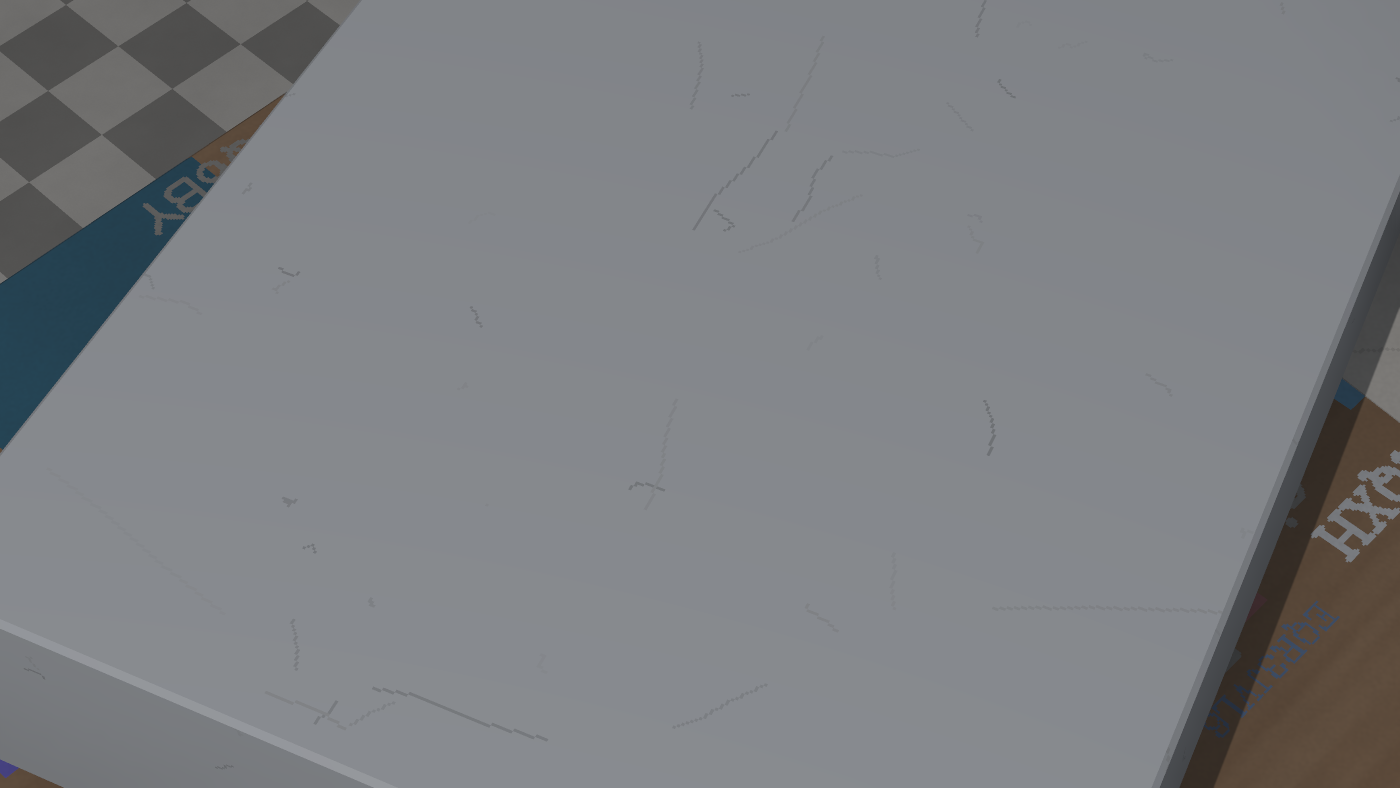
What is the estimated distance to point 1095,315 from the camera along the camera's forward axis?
33.1cm

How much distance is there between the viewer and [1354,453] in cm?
36.8

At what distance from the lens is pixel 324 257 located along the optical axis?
339 millimetres

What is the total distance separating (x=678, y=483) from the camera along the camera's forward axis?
0.315m

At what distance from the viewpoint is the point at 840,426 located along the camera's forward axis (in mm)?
320

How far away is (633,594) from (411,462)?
0.035m

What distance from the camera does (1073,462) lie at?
0.316 m

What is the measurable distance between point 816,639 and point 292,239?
9.5 cm

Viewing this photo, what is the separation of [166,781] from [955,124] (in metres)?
0.139

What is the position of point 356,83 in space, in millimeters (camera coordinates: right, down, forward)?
(-49, -44, 359)

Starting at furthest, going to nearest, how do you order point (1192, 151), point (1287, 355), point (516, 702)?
point (1192, 151) > point (1287, 355) > point (516, 702)

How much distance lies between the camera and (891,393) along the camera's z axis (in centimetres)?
32.3

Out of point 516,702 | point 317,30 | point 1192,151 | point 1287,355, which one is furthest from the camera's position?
point 317,30

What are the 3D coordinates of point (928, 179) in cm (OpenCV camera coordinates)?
(3.1, -3.0, 34.6)

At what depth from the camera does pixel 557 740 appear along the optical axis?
292 millimetres

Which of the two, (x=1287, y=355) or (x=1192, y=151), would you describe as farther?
(x=1192, y=151)

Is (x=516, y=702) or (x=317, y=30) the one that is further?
(x=317, y=30)

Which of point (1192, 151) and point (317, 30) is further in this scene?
point (317, 30)

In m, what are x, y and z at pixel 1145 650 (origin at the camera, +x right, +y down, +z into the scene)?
(0.053, 0.031, 0.299)

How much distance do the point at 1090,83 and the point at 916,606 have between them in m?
0.093

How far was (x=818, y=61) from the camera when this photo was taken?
36.1 cm

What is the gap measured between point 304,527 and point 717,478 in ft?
0.170
